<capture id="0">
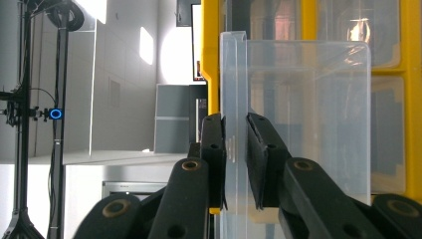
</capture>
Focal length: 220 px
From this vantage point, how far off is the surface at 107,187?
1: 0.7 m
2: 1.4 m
2: 1.4 m
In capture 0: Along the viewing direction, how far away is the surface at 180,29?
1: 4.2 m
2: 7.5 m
1: 4.2 m
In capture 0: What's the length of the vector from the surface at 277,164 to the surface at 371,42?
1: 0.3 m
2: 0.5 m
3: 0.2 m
3: 0.2 m
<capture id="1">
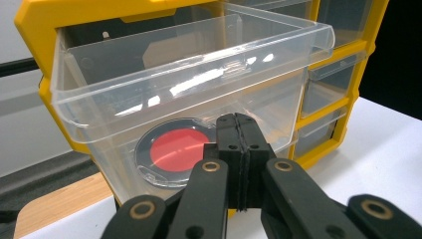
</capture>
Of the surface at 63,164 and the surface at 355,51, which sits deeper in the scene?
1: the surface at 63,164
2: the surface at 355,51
1: the surface at 63,164
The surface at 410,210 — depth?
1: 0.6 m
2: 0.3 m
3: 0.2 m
2: 0.3 m
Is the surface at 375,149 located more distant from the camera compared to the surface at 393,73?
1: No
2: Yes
1: No
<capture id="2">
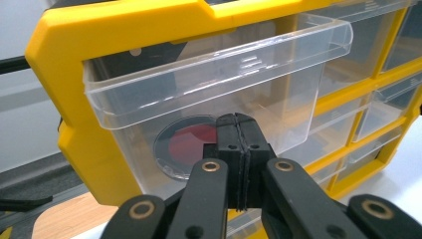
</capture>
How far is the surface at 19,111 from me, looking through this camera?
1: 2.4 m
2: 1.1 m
2: 1.1 m
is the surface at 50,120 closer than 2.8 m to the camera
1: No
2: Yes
2: Yes
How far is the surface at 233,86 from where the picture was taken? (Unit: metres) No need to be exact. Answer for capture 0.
0.1 m.
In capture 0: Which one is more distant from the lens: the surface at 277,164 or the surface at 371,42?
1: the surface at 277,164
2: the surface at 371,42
2: the surface at 371,42
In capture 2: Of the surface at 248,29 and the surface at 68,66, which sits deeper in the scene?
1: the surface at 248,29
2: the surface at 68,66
1: the surface at 248,29
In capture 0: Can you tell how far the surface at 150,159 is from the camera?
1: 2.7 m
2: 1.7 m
2: 1.7 m
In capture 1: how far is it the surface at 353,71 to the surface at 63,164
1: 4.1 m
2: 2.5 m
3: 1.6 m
3: 1.6 m
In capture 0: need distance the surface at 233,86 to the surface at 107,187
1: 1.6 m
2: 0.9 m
1: 1.6 m
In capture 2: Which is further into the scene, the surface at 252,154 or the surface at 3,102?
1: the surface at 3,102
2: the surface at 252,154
1: the surface at 3,102
